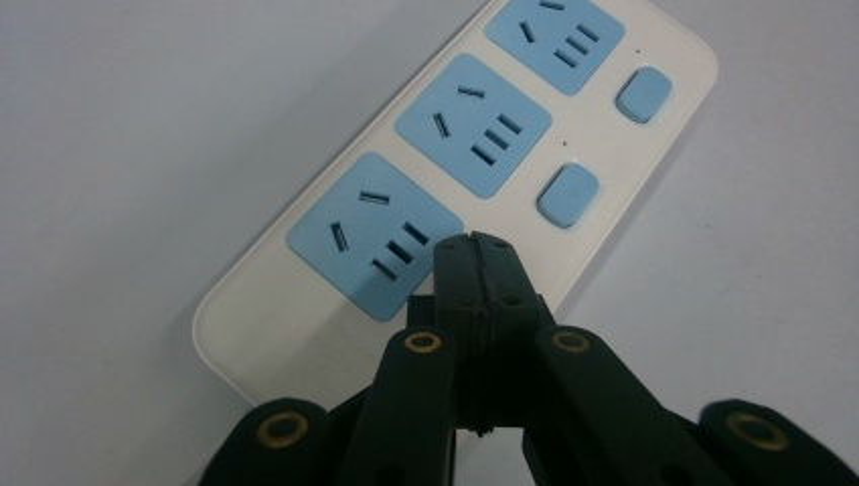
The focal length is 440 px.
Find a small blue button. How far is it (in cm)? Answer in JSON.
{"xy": [568, 195], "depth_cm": 12.1}
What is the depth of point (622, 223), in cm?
15.3
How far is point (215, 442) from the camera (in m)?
0.127
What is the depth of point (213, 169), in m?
0.145
